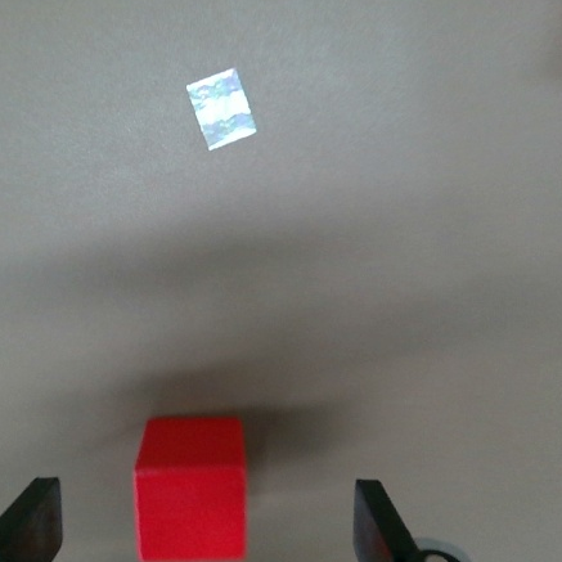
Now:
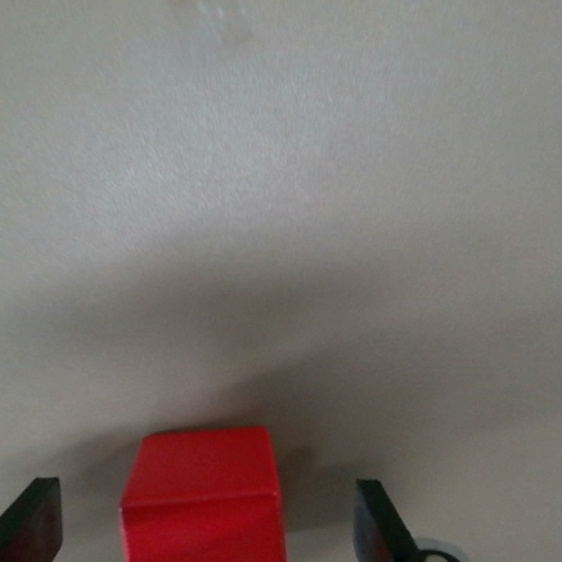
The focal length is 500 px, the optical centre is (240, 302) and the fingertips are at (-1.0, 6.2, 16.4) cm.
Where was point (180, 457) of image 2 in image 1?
[178, 435]
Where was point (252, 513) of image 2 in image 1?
[228, 480]
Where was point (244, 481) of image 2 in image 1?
[224, 457]
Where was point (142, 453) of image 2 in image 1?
[148, 431]
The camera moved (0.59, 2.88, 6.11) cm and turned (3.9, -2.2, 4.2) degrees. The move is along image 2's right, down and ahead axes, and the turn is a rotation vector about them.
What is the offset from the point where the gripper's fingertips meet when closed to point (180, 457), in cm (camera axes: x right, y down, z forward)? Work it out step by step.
Same point in image 1: (178, 435)
Lens distortion: small
With the camera's turn undone = (178, 435) rotated by (-3.9, 2.2, -4.2) degrees = (208, 475)
Parallax in x = 208 − 180 = 28 px
Pixels from centre = 208 − 240 = -32 px
Depth = (focal length × move right − pixels from centre × move ahead) ÷ parallax = (500 × 0.59 − (-32) × 6.11) ÷ 28 = (295 − (-195.52)) ÷ 28 = 490.52 ÷ 28 = 17.5 cm
Right of the camera = (x − centre x) × depth ÷ focal length = (180 − 240) × 17.5 ÷ 500 = -2.1 cm
Down from the camera = (y − centre y) × depth ÷ focal length = (457 − 302) × 17.5 ÷ 500 = 5.4 cm
From the fingertips = (right, down, depth) − fingertips = (-2.1, 5.4, 17.5) − (-1.0, 6.2, 16.4) = (-1.1, -0.8, 1.1) cm
Is that point where the fingertips would close? maybe
